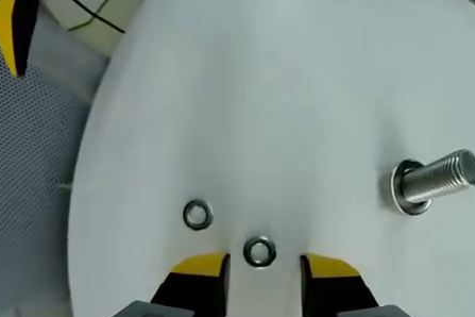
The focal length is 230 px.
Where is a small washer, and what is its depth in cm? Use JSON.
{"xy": [197, 214], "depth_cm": 13.0}
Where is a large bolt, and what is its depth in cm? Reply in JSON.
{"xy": [416, 184], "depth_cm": 9.9}
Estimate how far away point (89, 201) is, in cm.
13.4
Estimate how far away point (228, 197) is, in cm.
13.3
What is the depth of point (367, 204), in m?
0.127
